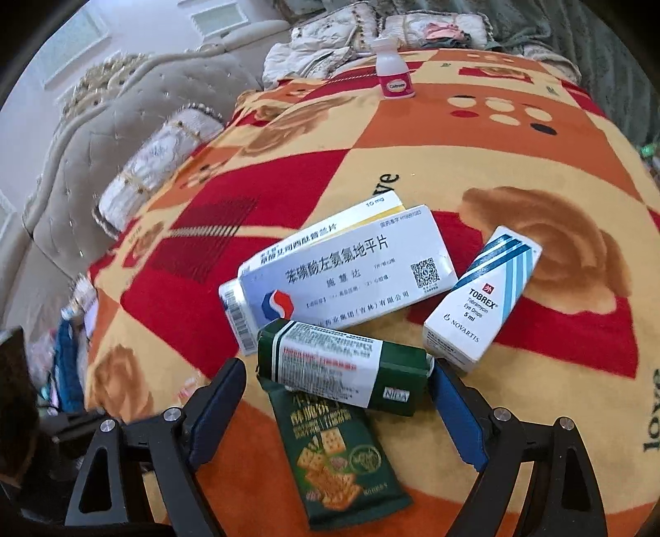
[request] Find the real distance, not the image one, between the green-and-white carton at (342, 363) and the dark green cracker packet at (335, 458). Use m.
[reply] 0.047 m.
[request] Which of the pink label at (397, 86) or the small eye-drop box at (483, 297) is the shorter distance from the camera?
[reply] The small eye-drop box.
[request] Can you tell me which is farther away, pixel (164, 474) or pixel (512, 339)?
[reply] Pixel (512, 339).
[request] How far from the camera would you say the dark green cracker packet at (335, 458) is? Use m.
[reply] 0.100 m.
